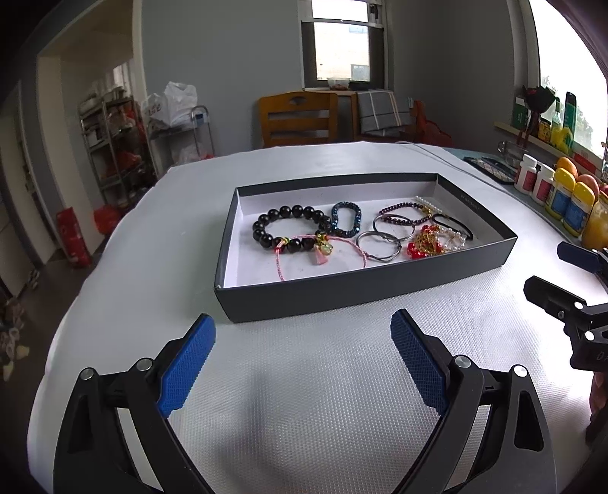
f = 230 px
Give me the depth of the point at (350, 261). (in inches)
That's 8.6 in.
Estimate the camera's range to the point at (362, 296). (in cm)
It's roughly 17.4 cm from the lens.
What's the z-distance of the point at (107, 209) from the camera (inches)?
Roughly 64.2 in.
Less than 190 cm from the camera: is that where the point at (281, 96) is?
yep
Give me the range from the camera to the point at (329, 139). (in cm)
113.4 cm or so.
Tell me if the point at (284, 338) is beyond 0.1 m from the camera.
yep
